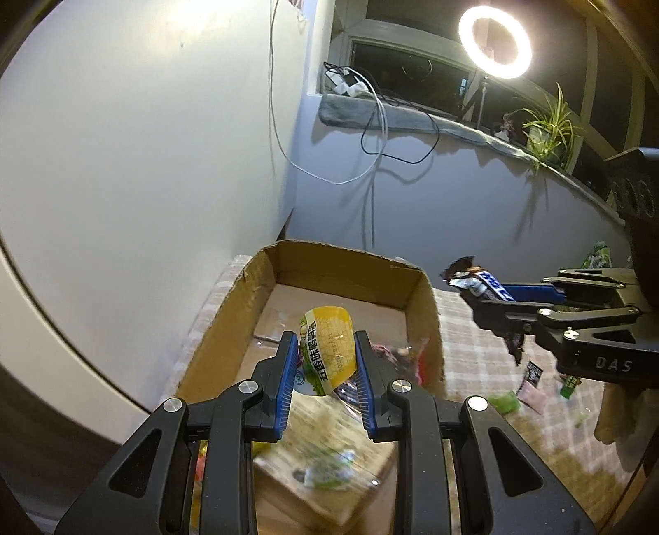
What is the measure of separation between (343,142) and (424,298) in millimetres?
476

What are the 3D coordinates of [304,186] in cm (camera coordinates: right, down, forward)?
(-5.4, -23.2, 64.6)

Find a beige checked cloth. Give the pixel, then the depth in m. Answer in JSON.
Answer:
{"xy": [486, 362], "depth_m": 0.230}

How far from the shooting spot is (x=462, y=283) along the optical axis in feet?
0.46

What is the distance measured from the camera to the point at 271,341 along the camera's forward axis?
0.23 meters

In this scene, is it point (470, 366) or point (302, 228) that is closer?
point (470, 366)

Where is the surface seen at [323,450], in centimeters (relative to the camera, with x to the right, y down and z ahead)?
(-0.1, 11.1, 13.0)

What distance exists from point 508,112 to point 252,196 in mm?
1384

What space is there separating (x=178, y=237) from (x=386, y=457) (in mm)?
240

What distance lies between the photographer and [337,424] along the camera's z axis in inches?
5.62

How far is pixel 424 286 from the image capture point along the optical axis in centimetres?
23.0

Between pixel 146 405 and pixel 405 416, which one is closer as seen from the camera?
pixel 405 416

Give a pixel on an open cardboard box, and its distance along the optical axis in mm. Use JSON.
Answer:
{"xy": [424, 313], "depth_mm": 218}

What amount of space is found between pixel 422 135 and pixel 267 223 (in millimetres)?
418

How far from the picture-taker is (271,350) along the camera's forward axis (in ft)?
0.72

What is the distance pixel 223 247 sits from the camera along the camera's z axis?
0.987ft

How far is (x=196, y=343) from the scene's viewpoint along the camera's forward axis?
0.22m

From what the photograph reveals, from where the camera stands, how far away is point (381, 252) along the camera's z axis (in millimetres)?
740

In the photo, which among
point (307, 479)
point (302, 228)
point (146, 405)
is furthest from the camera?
point (302, 228)
